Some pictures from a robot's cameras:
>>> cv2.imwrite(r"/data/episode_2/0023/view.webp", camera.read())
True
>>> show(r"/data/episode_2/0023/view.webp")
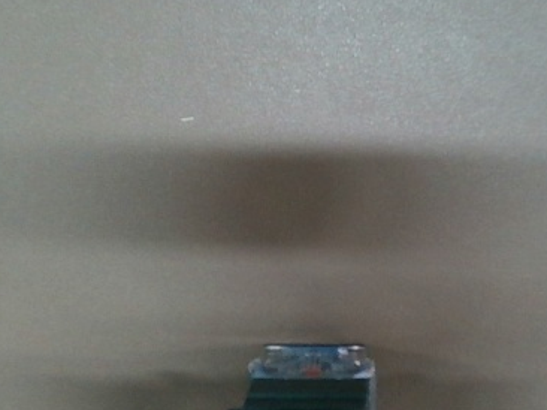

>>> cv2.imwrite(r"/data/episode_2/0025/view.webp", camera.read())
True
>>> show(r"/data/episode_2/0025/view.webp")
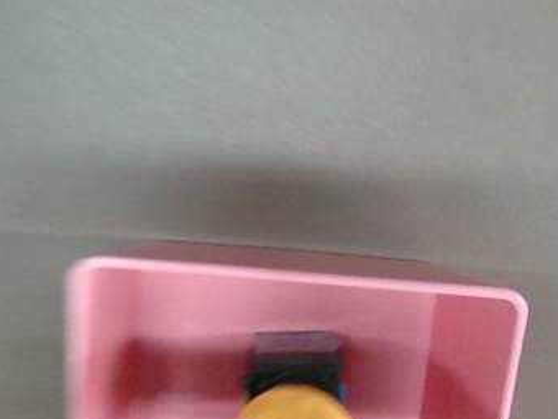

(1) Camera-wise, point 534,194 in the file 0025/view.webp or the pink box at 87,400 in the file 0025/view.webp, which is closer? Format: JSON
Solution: {"answer": "pink box at 87,400 in the file 0025/view.webp"}
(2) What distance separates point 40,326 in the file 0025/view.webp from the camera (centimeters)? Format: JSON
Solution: {"answer_cm": 26.6}
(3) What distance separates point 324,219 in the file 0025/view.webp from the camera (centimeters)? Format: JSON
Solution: {"answer_cm": 26.6}
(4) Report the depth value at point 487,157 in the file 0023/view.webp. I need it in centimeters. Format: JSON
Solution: {"answer_cm": 16.7}
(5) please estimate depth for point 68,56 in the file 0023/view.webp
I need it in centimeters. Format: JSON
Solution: {"answer_cm": 17.6}
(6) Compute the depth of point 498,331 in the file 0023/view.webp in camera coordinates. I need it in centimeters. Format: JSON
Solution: {"answer_cm": 17.4}
